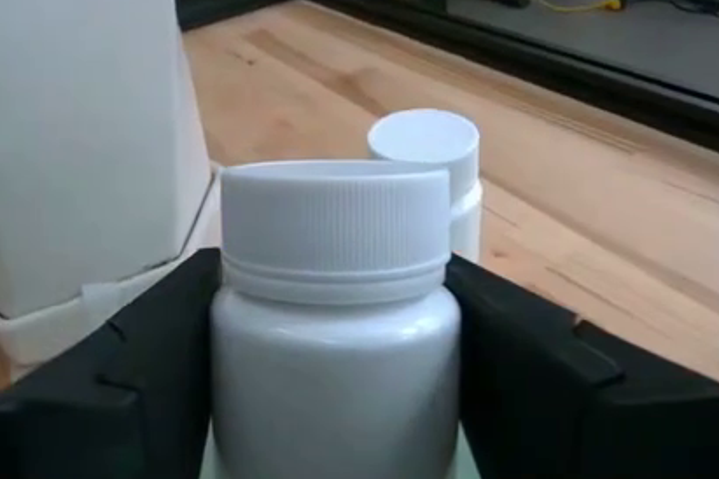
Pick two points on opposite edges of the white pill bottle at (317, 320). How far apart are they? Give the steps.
True size ≈ 3.6 cm
Edge pixels: (212, 320), (459, 320)
Size in the image = 459 − 212 = 247 px
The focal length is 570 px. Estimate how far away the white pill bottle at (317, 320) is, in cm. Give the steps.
Depth = focal length × true size ÷ size in the image = 570 × 3.6 ÷ 247 = 8.3 cm
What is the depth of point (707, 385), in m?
0.058
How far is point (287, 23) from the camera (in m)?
0.505
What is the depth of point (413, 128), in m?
0.187
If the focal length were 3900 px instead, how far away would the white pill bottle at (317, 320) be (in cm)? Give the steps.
Depth = focal length × true size ÷ size in the image = 3900 × 3.6 ÷ 247 = 56.8 cm
